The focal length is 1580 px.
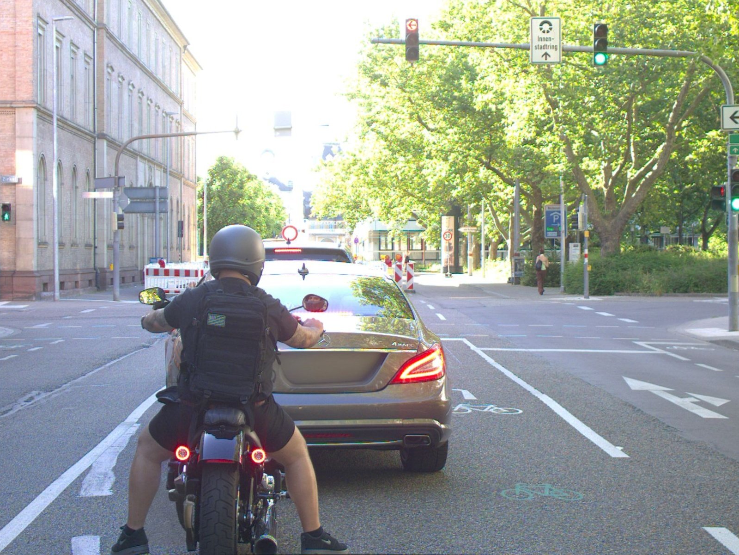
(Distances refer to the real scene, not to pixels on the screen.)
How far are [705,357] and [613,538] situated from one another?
1619cm

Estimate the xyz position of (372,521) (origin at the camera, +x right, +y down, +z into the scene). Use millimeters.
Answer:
(17, 1361, 8923)

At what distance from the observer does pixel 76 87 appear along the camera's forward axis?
176 feet

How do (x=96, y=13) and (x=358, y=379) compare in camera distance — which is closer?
(x=358, y=379)

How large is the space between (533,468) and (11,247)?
39.0 metres

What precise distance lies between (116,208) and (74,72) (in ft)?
26.8

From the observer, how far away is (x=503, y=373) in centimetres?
1983

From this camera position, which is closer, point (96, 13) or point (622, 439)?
point (622, 439)

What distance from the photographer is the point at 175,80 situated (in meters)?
79.6

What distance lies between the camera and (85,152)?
181 feet

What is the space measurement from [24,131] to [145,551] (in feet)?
138

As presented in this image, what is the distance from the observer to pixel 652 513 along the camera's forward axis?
9386 mm

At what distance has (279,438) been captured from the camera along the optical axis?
289 inches

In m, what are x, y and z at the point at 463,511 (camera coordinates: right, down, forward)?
(0.56, 1.37, 9.36)

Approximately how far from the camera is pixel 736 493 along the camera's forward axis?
10228 millimetres

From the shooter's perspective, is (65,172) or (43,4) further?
(65,172)

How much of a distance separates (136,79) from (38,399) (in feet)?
166

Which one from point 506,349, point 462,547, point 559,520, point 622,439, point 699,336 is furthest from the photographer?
point 699,336

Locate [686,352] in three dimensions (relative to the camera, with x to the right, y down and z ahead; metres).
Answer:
(5.04, 1.18, 25.26)

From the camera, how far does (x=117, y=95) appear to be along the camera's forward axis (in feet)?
199

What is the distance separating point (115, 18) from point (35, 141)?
13.7m

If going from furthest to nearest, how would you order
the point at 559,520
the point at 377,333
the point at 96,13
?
the point at 96,13, the point at 377,333, the point at 559,520

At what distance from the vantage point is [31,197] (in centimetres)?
4814
